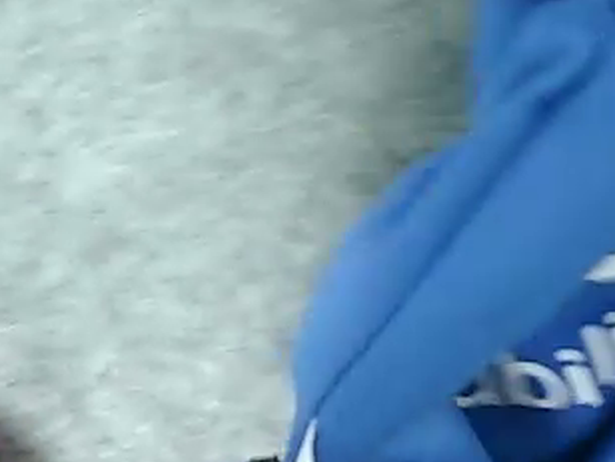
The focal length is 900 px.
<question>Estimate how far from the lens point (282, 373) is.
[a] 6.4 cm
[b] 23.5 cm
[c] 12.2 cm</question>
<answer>[b] 23.5 cm</answer>
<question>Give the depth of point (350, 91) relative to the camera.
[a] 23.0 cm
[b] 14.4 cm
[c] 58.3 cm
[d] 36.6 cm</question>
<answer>[a] 23.0 cm</answer>
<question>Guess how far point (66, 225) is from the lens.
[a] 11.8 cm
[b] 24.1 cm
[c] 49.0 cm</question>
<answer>[b] 24.1 cm</answer>
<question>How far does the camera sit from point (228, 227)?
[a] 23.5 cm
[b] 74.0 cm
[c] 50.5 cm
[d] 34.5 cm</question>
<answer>[a] 23.5 cm</answer>
